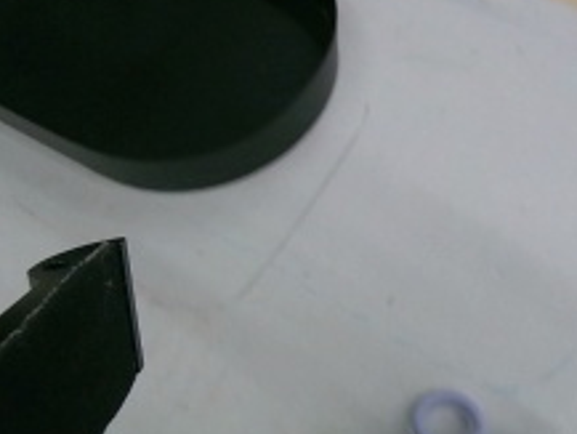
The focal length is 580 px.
**Question:** whats closer to the camera point column 471, row 19 or point column 304, row 275
**Answer:** Point column 304, row 275, I think.

**Question:** whats closer to the camera point column 38, row 400 or point column 376, row 78
**Answer:** Point column 38, row 400, I think.

**Question:** whats closer to the camera point column 416, row 296 or point column 421, row 57
**Answer:** Point column 416, row 296, I think.

**Question:** What distance is point column 400, row 179 from the camera at, in cm?
**Answer:** Estimated at 26.8cm.

**Question:** Measure point column 304, row 275 to point column 38, row 400, straight line. Measure in cm.
**Answer:** Straight line: 18.6cm.

**Question:** Work out how far point column 471, row 19 is from point column 416, row 296. Measure in cm.
**Answer:** Straight line: 15.8cm.

